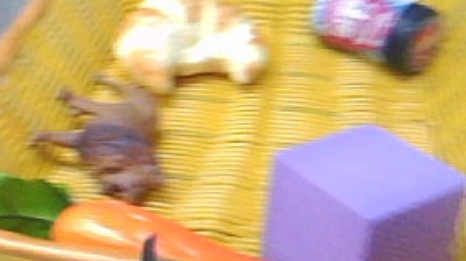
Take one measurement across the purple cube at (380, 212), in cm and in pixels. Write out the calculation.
Physical span ≈ 8.0 cm
Endpoints: (270, 187), (459, 230)
Span in the image = √((459 − 270)² + (230 − 187)²) = 194 px
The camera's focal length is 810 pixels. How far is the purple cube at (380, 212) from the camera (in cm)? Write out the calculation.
Depth = focal length × physical span / span in the image = 810 × 8.0 / 194 = 33.4 cm
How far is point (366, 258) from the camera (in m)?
0.32
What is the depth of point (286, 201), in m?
0.35
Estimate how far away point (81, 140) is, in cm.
43.3
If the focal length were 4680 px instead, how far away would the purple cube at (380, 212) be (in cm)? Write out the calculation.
Depth = focal length × physical span / span in the image = 4680 × 8.0 / 194 = 193.0 cm
